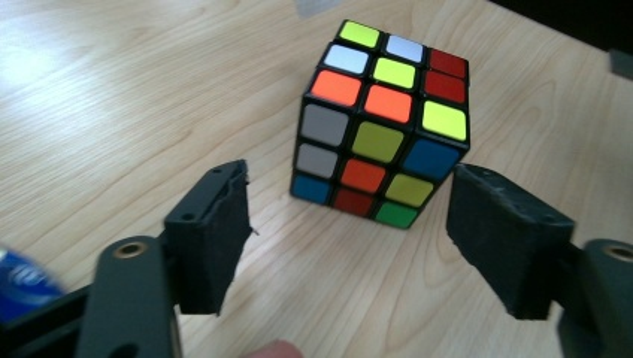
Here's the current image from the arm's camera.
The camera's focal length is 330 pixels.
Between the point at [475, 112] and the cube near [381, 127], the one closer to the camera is the cube near [381, 127].
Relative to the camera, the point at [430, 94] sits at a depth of 11.9 centimetres.
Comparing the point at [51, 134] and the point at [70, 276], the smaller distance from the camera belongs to the point at [70, 276].
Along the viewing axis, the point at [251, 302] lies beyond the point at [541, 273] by 4.9 centimetres.
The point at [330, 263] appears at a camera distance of 13.1 centimetres.
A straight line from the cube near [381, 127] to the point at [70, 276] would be 12.0 centimetres long.
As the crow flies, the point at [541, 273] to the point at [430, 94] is 7.2 centimetres.
